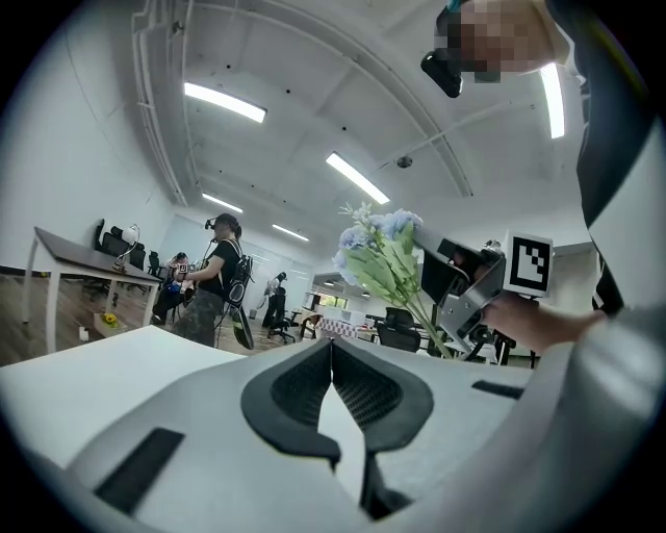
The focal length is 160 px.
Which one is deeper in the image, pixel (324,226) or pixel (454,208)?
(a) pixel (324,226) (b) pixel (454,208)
a
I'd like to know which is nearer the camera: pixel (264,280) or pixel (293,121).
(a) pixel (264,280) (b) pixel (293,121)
b
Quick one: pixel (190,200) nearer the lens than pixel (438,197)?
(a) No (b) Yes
a
